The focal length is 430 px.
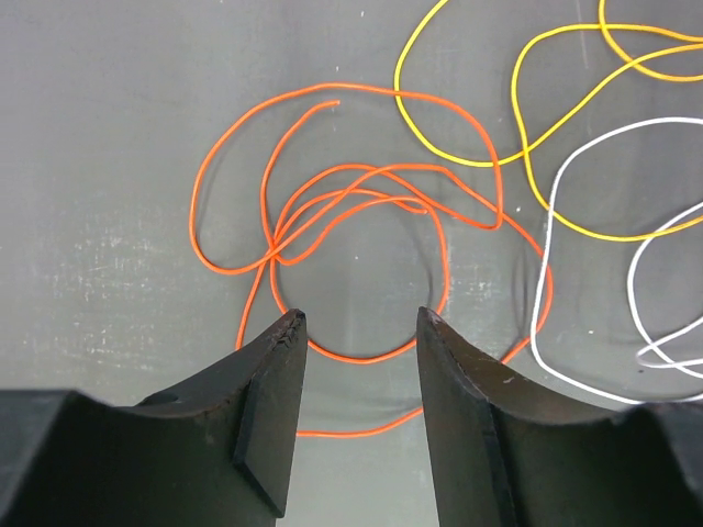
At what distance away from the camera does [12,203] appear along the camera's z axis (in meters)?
0.187

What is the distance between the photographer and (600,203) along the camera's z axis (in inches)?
8.38

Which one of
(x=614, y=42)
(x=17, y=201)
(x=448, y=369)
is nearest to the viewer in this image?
(x=448, y=369)

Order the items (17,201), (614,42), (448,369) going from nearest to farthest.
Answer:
(448,369), (17,201), (614,42)

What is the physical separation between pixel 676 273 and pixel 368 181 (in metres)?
0.166

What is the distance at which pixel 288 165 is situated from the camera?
19.7 cm

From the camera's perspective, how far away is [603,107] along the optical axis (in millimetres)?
210

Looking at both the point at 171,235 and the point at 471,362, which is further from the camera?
the point at 171,235

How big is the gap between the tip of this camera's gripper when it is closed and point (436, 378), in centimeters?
4.7

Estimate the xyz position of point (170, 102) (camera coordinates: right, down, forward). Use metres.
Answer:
(-0.084, -0.072, 0.191)

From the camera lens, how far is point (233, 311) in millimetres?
198

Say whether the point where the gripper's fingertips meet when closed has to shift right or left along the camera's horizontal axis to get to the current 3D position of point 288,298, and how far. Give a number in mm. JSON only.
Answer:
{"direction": "left", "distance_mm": 33}

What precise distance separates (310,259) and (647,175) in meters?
0.174

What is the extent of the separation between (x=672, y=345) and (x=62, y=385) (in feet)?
0.984

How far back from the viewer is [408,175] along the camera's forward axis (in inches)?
7.98

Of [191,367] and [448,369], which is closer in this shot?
[448,369]

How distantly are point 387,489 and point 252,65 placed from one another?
8.32 inches

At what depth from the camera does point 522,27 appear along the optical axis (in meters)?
0.204

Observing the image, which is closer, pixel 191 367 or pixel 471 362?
pixel 471 362

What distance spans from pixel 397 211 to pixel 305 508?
0.494 ft

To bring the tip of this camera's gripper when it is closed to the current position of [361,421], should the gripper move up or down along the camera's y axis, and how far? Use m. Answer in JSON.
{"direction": "down", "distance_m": 0.057}

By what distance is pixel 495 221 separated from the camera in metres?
0.208

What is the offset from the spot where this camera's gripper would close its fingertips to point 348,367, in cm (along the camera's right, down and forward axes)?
(-0.5, 3.0, 5.6)

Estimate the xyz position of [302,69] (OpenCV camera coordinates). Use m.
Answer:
(-0.025, -0.089, 0.196)

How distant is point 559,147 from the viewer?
20.9cm

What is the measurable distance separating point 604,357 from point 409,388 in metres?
0.102

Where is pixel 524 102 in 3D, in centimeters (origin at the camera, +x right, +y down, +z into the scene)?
(8.1, -7.8, 20.6)
